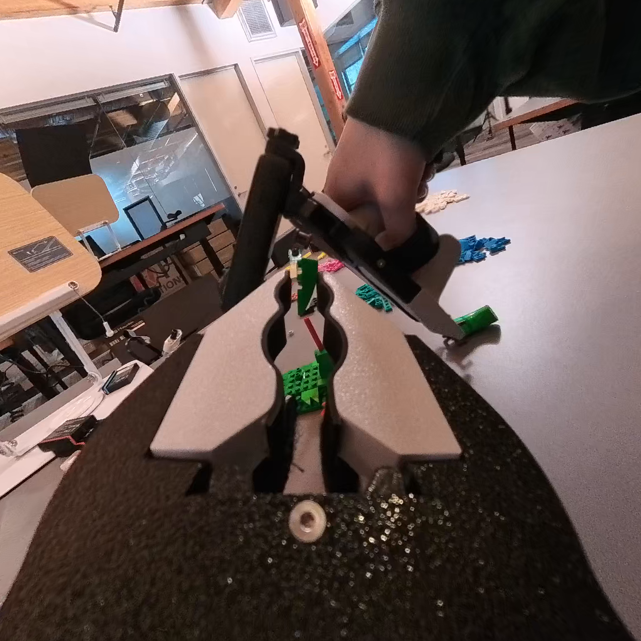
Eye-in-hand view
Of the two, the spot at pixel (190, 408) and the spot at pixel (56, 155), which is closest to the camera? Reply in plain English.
In the depth comparison of the spot at pixel (190, 408) and the spot at pixel (56, 155), the closer one is the spot at pixel (190, 408).
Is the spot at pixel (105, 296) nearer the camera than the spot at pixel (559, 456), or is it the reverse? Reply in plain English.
When the spot at pixel (105, 296) and the spot at pixel (559, 456) are compared by distance to the camera, the closer is the spot at pixel (559, 456).
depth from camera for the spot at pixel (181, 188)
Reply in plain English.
The distance from the camera to the spot at pixel (181, 188) comes out to 377.8 centimeters.
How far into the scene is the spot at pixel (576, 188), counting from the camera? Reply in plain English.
The estimated depth of the spot at pixel (576, 188) from the camera is 44.0 centimeters.
